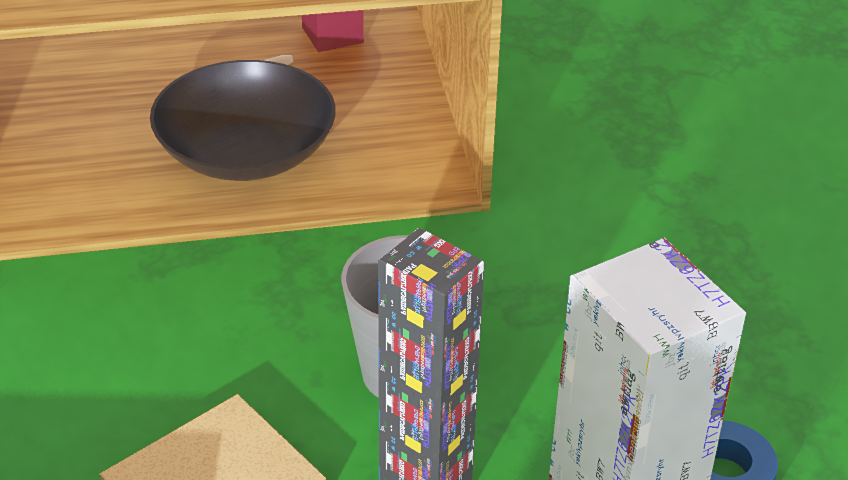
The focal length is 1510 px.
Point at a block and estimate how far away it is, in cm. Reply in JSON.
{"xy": [334, 29], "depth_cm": 131.3}
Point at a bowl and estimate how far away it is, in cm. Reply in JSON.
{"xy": [243, 118], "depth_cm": 124.0}
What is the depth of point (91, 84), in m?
1.280
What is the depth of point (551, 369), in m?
1.044
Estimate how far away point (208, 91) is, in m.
1.237
